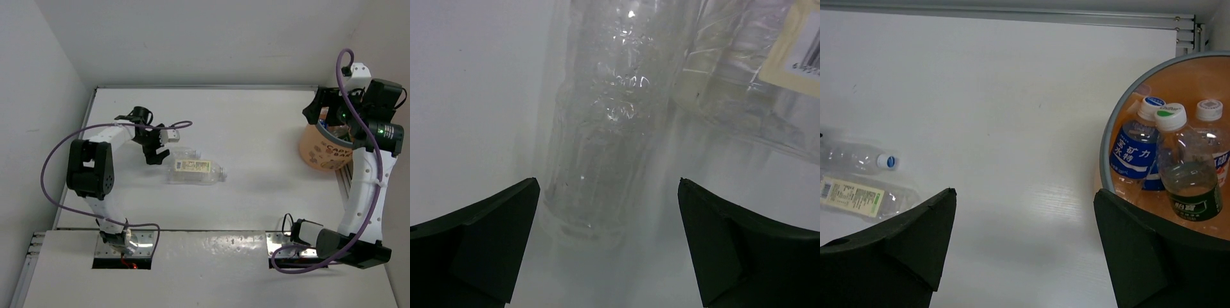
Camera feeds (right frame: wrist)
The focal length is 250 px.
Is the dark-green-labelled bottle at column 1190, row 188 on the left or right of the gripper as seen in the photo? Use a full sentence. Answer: To line up with the dark-green-labelled bottle at column 1190, row 188, the gripper must shift right.
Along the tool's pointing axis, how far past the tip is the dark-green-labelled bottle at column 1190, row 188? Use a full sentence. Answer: The axial distance from the jaws to the dark-green-labelled bottle at column 1190, row 188 is 3.9 inches.
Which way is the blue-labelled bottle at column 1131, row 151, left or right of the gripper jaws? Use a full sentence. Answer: The lateral correction needed for the blue-labelled bottle at column 1131, row 151 is to the right.
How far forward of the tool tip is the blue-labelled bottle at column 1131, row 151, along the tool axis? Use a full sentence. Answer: The along-axis distance from the fingertips to the blue-labelled bottle at column 1131, row 151 works out to 6.2 inches.
